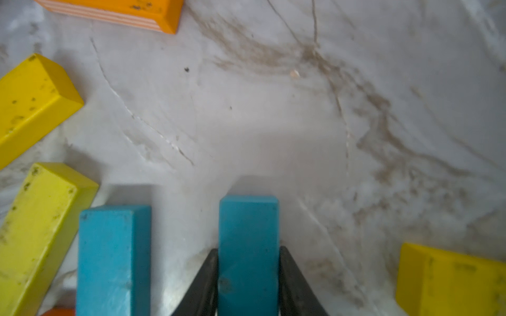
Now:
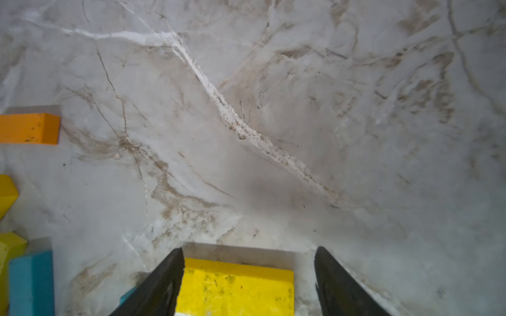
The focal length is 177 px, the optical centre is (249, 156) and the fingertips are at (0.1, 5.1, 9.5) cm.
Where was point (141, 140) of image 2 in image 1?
[343, 58]
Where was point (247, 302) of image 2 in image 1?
out of view
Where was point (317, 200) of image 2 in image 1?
out of view
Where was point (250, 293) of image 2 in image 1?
out of view
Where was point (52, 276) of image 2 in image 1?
[149, 248]
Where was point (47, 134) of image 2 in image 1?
[172, 8]
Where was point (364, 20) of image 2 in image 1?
out of view
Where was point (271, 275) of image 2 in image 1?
out of view
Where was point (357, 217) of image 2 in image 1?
out of view
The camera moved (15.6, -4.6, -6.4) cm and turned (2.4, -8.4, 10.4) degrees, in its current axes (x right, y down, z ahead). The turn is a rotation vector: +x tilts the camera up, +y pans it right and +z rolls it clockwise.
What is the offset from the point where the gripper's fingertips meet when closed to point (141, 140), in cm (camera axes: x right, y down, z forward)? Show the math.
Match in image 1: (343, 58)
Lens distortion: small
With the camera's turn undone = (343, 58) rotated by (-2.4, 8.4, -10.4) degrees = (356, 41)
Parallax in x = 356 - 141 = 215 px
Pixels from centre = 356 - 249 = 107 px
Depth = (focal length * move right - pixels from centre * move ahead) / parallax = (177 * 15.6 - 107 * (-6.4)) / 215 = (2761.2 - (-684.8)) / 215 = 3446 / 215 = 16.0 cm
Right of the camera = (x - centre x) * depth / focal length = (141 - 249) * 16.0 / 177 = -9.8 cm
Down from the camera = (y - centre y) * depth / focal length = (140 - 156) * 16.0 / 177 = -1.4 cm
Offset = (right, down, depth) - fingertips = (-9.8, -1.4, 16.0) - (0.1, 5.1, 9.5) = (-9.9, -6.5, 6.5) cm
Between the fingers? no
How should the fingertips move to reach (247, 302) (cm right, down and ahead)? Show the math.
Match in image 1: out of view, so can't triangulate
Estimated depth ~ 11.6 cm
Right of the camera ~ -0.1 cm
Down from the camera ~ 8.9 cm
Offset = (right, down, depth) - fingertips = (-0.1, 8.9, 11.6) - (0.1, 5.1, 9.5) = (-0.2, 3.8, 2.1) cm
Between the fingers? no
